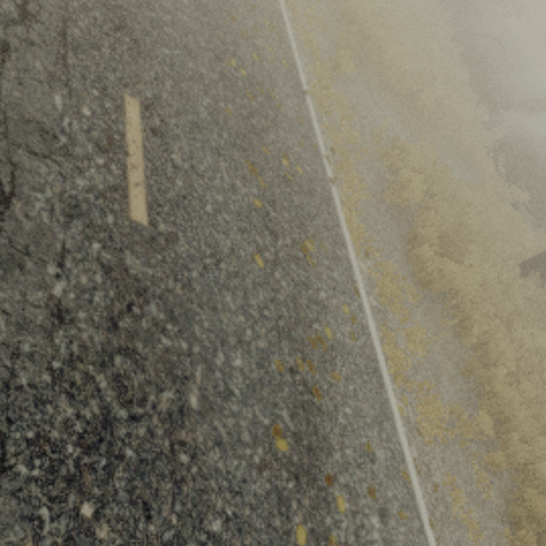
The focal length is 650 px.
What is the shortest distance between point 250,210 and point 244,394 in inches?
88.4

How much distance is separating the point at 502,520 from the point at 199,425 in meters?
5.37

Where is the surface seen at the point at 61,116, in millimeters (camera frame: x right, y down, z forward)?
(-1754, -1300, 5248)

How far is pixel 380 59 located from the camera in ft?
48.4

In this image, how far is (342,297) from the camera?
763 cm

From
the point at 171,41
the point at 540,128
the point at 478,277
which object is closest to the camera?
the point at 171,41

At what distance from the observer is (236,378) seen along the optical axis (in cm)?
537

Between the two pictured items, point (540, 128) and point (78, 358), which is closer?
point (78, 358)

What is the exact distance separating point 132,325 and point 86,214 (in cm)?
95

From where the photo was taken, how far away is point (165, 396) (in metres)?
4.67

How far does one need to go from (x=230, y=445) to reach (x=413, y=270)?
237 inches

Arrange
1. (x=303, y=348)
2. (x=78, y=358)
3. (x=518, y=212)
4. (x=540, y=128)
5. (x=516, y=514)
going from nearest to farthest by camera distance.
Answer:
(x=78, y=358), (x=303, y=348), (x=516, y=514), (x=518, y=212), (x=540, y=128)

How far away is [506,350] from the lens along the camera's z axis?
10828 mm

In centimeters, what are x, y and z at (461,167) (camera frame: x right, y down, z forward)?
(478, -272, 1675)

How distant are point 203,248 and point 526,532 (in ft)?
19.0

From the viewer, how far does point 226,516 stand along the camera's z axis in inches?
181

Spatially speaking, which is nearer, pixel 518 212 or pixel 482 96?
pixel 518 212

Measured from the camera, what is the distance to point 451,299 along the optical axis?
1070 cm

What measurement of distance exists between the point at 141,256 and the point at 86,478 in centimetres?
187

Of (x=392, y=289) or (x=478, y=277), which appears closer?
(x=392, y=289)

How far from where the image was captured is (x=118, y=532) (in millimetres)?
3880

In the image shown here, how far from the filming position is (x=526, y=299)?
14.0 m

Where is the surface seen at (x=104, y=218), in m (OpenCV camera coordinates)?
(-1.34, -0.44, 5.06)
